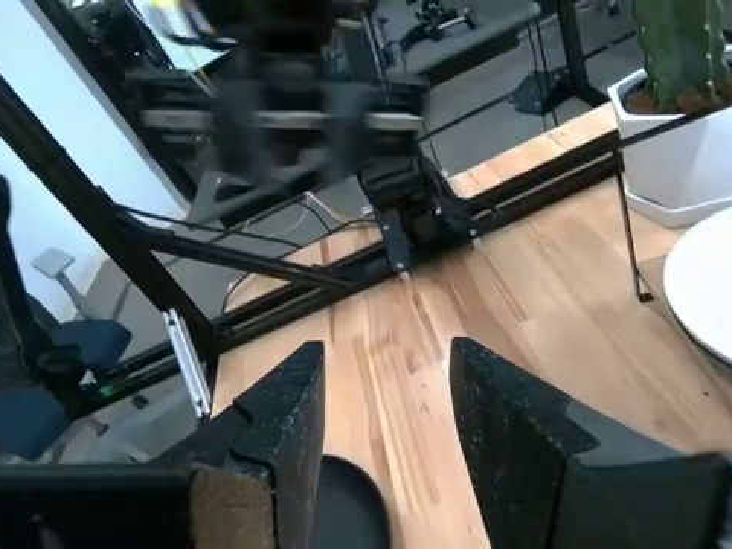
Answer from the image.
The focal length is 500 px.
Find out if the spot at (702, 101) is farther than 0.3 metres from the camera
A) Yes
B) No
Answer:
A
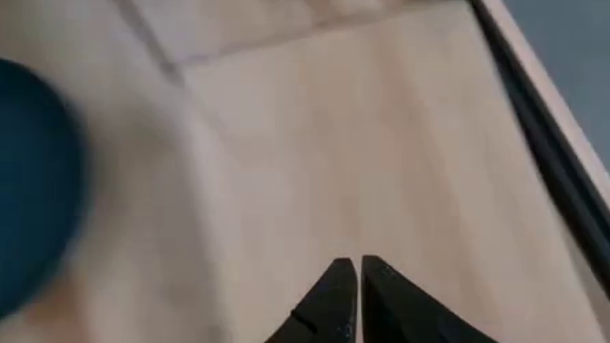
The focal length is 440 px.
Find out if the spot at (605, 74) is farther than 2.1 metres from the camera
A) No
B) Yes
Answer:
A
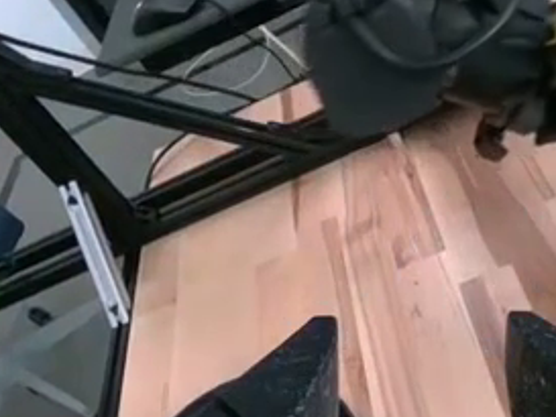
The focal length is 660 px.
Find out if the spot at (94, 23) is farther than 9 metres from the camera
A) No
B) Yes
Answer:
A
